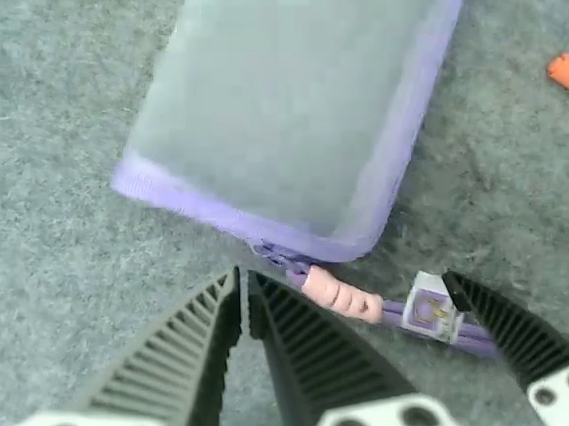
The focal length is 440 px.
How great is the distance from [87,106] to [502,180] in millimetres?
218

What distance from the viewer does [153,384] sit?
8.5cm

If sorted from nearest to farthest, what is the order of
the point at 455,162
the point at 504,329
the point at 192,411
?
the point at 192,411 → the point at 504,329 → the point at 455,162

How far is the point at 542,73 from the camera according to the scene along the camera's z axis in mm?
243

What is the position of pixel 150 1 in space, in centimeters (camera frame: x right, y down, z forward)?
(-6.7, -10.5, 21.8)

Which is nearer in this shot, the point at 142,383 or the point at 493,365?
the point at 142,383

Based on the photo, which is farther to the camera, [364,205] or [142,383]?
[364,205]

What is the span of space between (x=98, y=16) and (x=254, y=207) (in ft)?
0.398

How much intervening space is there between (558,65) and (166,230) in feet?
0.728

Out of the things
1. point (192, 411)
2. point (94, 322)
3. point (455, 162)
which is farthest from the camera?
point (455, 162)

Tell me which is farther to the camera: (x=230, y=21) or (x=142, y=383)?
(x=230, y=21)

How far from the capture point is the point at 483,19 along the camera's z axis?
23.9 cm

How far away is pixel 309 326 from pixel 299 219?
4.85 inches

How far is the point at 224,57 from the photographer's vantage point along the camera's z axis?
22.3 cm

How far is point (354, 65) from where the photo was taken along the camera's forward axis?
0.756 feet

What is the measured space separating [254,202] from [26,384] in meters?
0.141

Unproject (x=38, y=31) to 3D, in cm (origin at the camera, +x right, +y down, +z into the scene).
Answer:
(-12.0, -8.8, 21.2)

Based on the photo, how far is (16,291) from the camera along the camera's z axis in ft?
0.696

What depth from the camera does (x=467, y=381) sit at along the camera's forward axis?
0.238m

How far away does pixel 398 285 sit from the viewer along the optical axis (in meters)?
0.233

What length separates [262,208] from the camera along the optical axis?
8.86 inches

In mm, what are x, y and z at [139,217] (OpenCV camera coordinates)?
(-72, 2, 218)
